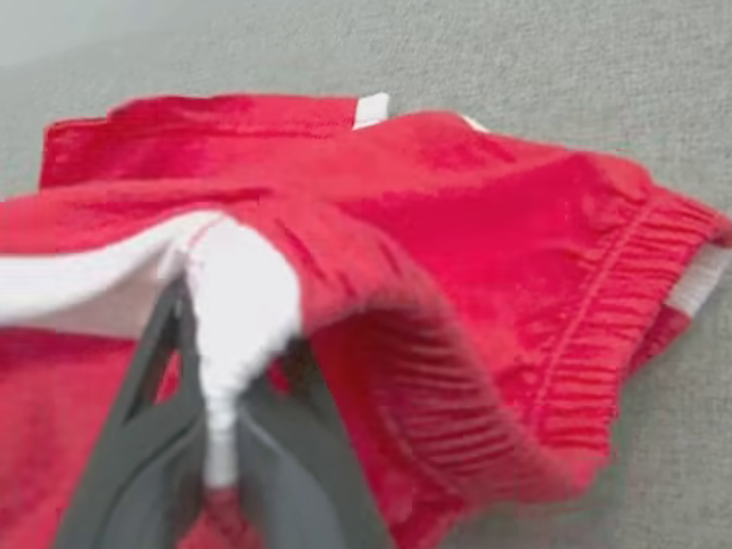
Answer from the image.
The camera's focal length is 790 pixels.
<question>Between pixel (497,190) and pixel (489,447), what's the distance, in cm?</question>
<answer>8.8</answer>
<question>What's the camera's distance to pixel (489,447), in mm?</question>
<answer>154</answer>
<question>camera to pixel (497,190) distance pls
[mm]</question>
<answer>221</answer>
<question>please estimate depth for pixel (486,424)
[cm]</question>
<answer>14.9</answer>
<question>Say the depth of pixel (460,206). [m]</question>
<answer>0.223</answer>
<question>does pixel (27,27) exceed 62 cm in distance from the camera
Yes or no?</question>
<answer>yes</answer>
